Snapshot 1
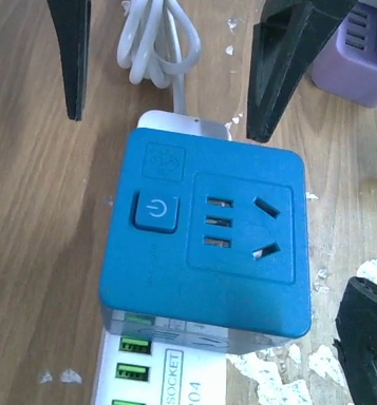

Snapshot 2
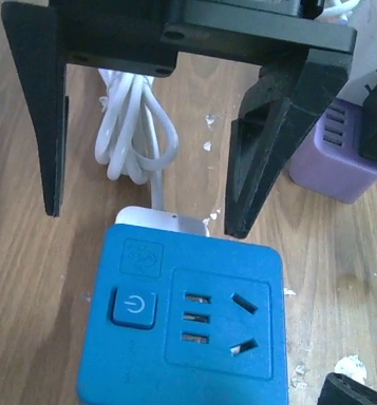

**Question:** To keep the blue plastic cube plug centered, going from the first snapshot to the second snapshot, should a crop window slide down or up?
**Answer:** down

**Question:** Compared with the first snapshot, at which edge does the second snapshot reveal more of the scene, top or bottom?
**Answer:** top

